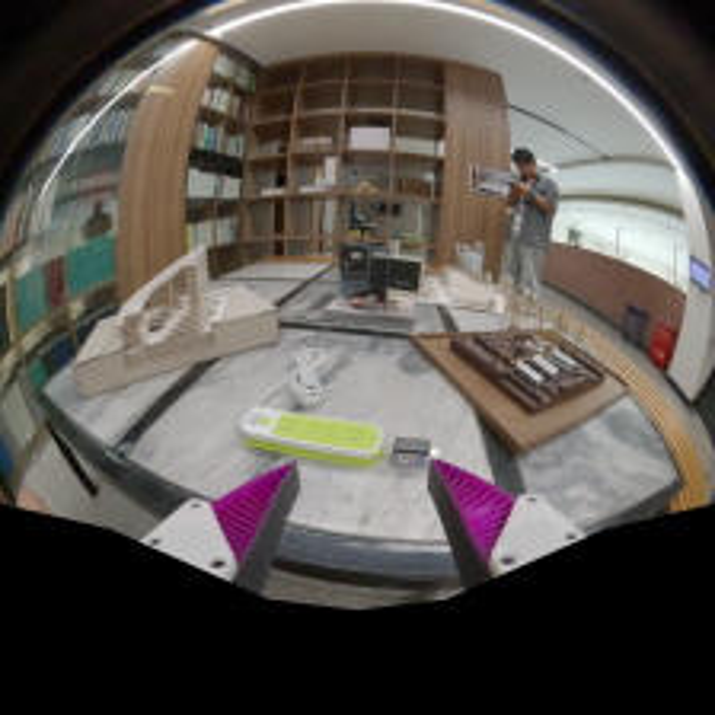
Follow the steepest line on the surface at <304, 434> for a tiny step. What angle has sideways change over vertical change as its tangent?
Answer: 89 deg
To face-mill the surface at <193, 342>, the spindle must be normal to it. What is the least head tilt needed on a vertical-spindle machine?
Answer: 89 deg
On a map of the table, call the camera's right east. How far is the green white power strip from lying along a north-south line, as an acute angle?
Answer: 83 deg
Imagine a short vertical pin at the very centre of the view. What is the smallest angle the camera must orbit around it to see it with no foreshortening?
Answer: 28 deg
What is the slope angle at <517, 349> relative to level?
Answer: 1 deg
